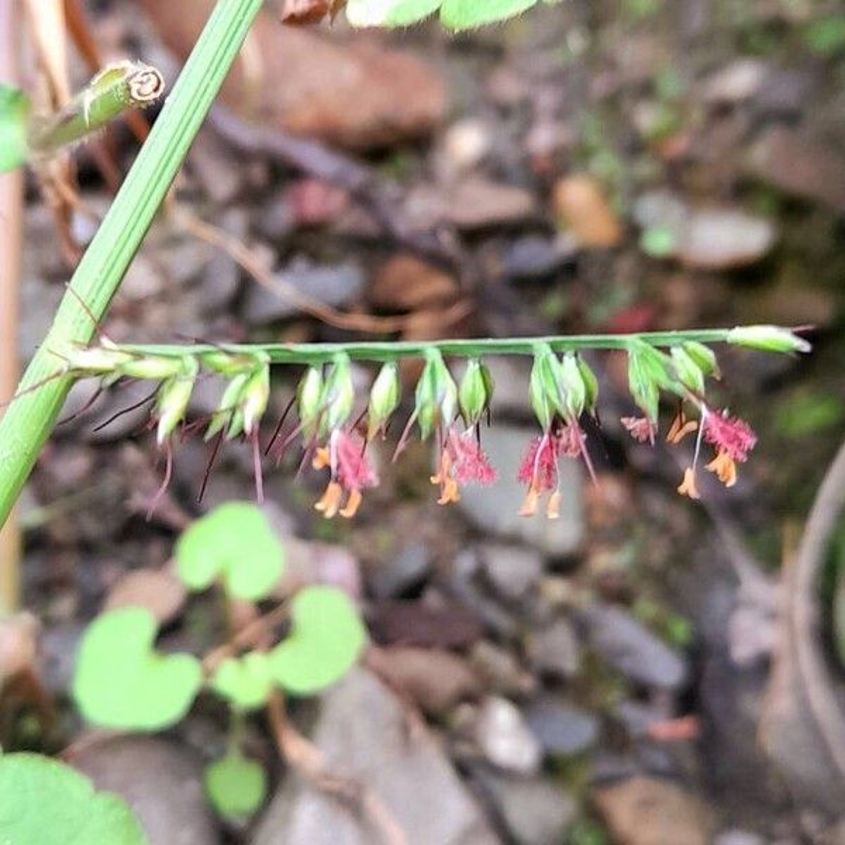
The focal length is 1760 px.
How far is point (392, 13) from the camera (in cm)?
9.5
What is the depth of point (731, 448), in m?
0.092
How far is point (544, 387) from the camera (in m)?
0.088
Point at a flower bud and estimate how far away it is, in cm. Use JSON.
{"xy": [175, 399], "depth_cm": 8.4}
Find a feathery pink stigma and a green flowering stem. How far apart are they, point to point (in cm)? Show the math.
Feathery pink stigma: pixel (469, 458), depth ≈ 9.1 cm
Green flowering stem: pixel (428, 345), depth ≈ 8.7 cm
Offset across the image ≈ 0.6 cm
Depth offset = 9.1 - 8.7 = 0.4 cm
Straight-line distance = √(offset across the image² + depth offset²) = √(0.6² + 0.4²) = 0.7 cm
